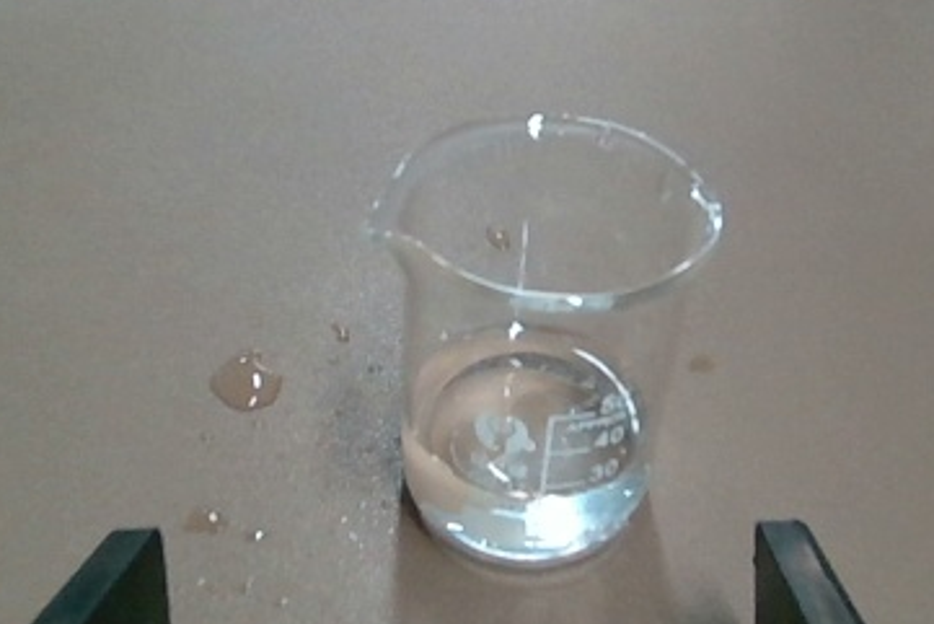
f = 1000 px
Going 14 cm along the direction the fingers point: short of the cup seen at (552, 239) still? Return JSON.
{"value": false}

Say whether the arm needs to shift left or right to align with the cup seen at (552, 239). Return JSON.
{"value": "right"}

